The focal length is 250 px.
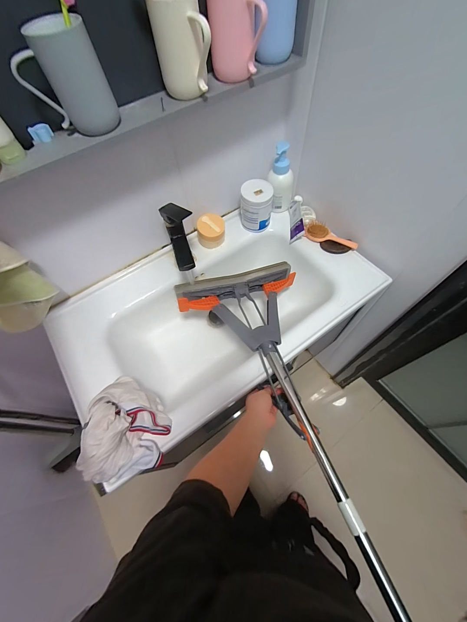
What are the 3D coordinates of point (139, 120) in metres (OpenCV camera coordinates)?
(-0.161, -0.328, 0.435)

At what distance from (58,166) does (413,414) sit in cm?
154.9

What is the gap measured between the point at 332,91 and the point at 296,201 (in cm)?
27.3

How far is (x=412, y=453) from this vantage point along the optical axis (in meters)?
1.207

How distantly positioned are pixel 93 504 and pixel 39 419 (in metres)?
0.640

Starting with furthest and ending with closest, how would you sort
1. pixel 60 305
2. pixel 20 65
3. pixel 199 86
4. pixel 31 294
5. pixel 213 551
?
1. pixel 60 305
2. pixel 31 294
3. pixel 199 86
4. pixel 20 65
5. pixel 213 551

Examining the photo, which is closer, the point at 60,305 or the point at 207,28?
the point at 207,28

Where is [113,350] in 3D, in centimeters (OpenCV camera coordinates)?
(-30.7, 10.2, 64.8)

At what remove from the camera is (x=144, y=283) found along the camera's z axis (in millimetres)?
709

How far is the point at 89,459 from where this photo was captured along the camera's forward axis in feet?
1.466

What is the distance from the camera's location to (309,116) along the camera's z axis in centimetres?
64.2

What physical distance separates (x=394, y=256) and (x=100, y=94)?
0.717 m

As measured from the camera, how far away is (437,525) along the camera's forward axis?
1.082 m

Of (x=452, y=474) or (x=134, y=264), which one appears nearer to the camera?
(x=134, y=264)

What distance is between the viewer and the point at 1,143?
1.197 feet

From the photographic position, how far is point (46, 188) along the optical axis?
46.4 cm

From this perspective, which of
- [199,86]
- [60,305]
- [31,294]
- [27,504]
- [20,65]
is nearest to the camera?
[20,65]

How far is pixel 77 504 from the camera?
110.8 centimetres

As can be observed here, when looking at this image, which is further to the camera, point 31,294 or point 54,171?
point 31,294

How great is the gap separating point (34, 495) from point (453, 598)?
1654 mm

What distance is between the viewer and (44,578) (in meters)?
0.965

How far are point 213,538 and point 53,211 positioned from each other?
2.053 feet

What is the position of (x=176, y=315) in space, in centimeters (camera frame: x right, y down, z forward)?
(-17.1, 1.5, 76.5)
